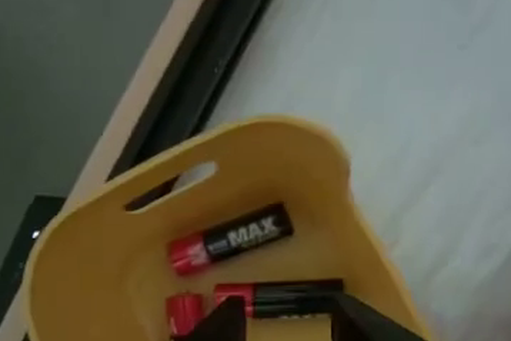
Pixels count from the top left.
my fingertips and the yellow bin @ x=90, y=263, less than 1 inch apart?
no
